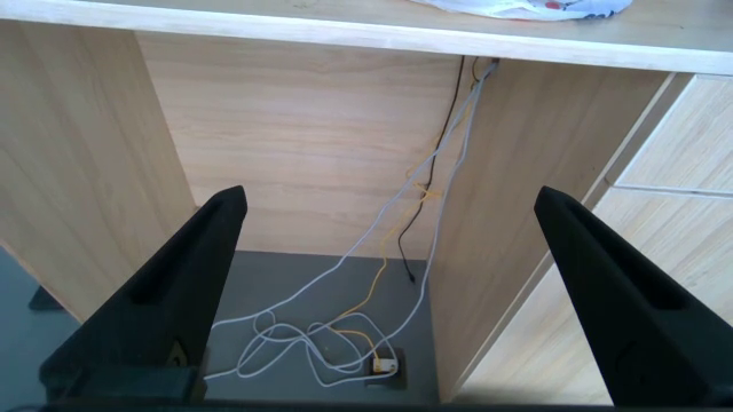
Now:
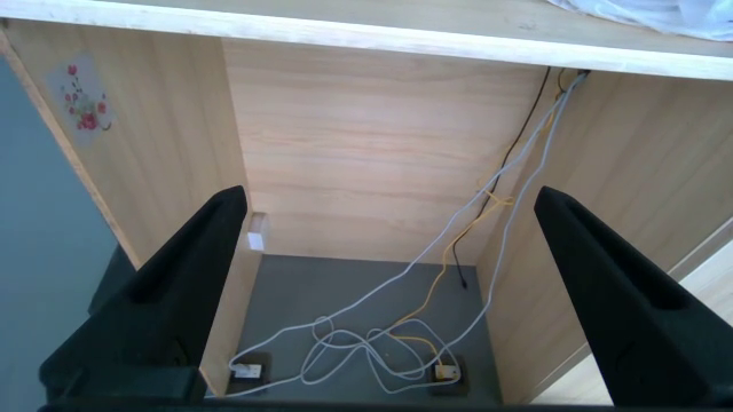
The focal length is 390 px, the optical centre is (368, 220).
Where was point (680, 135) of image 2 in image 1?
[553, 119]
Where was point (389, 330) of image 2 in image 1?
[331, 323]
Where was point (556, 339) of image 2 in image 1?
[473, 330]
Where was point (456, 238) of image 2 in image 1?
[398, 231]
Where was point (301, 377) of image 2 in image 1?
[237, 370]
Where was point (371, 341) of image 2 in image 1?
[311, 335]
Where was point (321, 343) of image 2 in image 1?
[260, 337]
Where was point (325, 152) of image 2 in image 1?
[257, 146]
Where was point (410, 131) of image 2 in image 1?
[337, 123]
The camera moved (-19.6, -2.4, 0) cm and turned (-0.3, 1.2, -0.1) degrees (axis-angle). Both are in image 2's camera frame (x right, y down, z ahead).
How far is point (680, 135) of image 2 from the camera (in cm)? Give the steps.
In image 1: (553, 119)
Lens distortion: small
With the camera's turn undone = (553, 119) rotated by (0.3, -1.2, 0.1) degrees = (544, 118)
Disparity in x = 544 − 680 = -136 px
Pixels from centre = 544 − 368 = 176 px
Depth = (focal length × move right − pixels from centre × move ahead) / disparity = (390 × (-19.6) − 176 × 0) / (-136) = (-7644 − 0) / (-136) = -7644 / (-136) = 56.2 cm
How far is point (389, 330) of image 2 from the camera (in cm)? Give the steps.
In image 1: (331, 323)
Lens distortion: small
With the camera's turn undone = (331, 323) rotated by (0.3, -1.2, 0.1) degrees = (323, 321)
Disparity in x = 323 − 389 = -66 px
Pixels from centre = 323 − 368 = -45 px
Depth = (focal length × move right − pixels from centre × move ahead) / disparity = (390 × (-19.6) − (-45) × 0) / (-66) = (-7644 − 0) / (-66) = -7644 / (-66) = 115.8 cm
